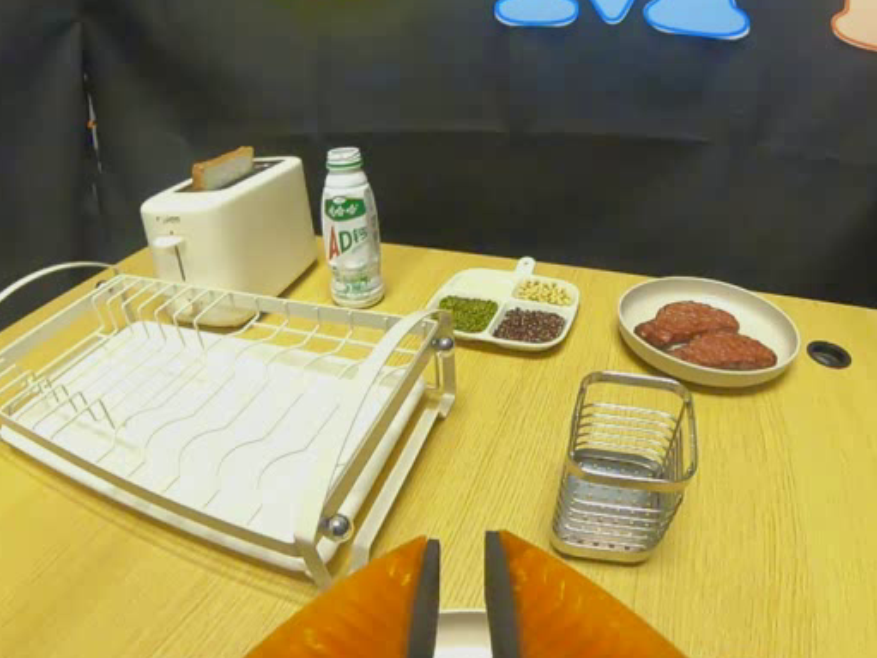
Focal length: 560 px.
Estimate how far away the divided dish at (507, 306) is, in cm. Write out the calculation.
Real size ≈ 16.3 cm
Opposite edges: (434, 289), (577, 316)
Size in the image = sqrt((577 - 434)^2 + (316 - 289)^2) = 146 px
Distance from the camera = focal length * real size / size in the image = 560 * 16.3 / 146 = 62.5 cm
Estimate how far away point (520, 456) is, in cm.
40.9
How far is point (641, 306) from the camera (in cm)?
60.2
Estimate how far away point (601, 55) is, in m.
0.644
